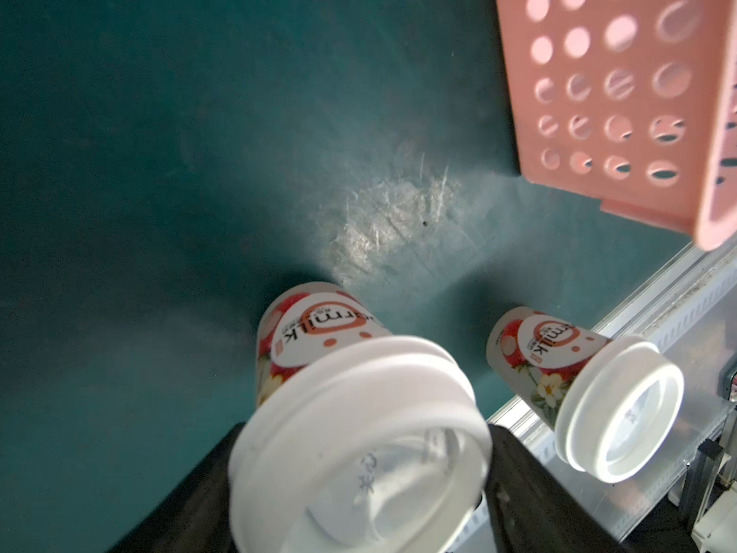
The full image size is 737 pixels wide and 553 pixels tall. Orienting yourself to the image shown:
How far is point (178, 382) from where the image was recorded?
133 millimetres

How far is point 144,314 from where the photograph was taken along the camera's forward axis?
0.389 feet

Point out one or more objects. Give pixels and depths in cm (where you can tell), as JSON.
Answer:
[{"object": "lid", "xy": [344, 383], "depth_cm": 6.8}, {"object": "yogurt cup", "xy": [310, 334]}]

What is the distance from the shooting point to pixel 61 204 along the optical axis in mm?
98

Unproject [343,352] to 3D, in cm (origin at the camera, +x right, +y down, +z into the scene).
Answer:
(-0.6, 1.6, 7.2)

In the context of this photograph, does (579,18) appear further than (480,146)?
No

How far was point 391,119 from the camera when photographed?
13.1 cm

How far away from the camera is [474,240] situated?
0.17 metres

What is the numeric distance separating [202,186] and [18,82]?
0.162 ft

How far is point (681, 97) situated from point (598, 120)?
1.06 inches

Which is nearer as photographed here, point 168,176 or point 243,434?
point 243,434

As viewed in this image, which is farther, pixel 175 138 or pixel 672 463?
pixel 672 463

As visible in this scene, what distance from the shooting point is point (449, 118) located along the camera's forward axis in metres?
0.14

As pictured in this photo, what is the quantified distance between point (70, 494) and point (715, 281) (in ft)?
1.80

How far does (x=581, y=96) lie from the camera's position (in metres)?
0.12

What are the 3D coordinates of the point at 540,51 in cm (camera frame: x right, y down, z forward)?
(6.9, -8.5, 12.3)

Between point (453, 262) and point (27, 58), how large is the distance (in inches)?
6.78

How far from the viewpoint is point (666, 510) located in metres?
0.69
